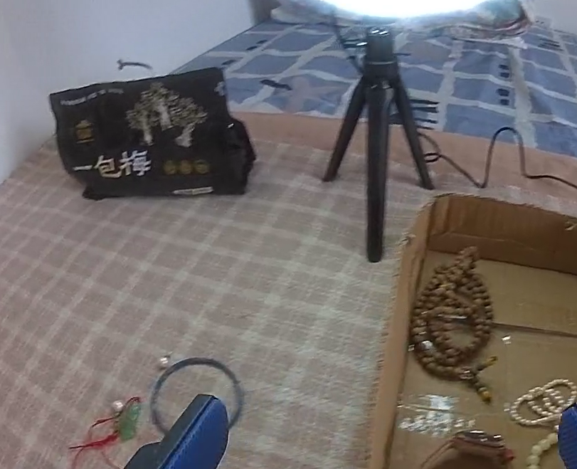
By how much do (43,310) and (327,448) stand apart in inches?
12.27

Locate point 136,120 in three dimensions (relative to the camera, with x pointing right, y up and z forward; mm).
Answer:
(-173, 127, 459)

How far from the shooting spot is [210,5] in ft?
3.290

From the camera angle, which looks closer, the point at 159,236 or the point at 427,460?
the point at 427,460

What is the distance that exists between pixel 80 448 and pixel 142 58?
799 millimetres

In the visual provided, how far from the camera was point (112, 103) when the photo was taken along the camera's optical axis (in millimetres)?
450

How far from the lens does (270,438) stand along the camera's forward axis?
10.81 inches

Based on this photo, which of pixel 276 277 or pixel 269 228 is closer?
pixel 276 277

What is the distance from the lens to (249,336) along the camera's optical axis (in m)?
0.343

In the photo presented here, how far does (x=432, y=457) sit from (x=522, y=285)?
0.620ft

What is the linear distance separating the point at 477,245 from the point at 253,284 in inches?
8.02

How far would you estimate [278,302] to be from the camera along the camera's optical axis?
36.7cm

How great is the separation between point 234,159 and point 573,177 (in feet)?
1.360

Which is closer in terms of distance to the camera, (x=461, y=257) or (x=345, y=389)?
(x=345, y=389)

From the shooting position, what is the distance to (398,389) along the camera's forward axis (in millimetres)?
273

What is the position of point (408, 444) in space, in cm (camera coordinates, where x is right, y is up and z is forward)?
(7.3, -13.6, 25.2)

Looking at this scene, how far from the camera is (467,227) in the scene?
0.363 meters

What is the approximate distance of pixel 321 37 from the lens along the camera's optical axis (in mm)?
1018

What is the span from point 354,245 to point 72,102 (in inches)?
14.43

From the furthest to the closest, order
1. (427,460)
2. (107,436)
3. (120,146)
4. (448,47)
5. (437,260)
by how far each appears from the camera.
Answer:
(448,47)
(120,146)
(437,260)
(107,436)
(427,460)

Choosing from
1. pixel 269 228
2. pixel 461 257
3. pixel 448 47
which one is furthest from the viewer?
pixel 448 47

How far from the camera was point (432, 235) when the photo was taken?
0.379 m

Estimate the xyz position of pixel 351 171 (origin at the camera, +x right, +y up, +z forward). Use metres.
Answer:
(0.072, 0.075, 0.507)
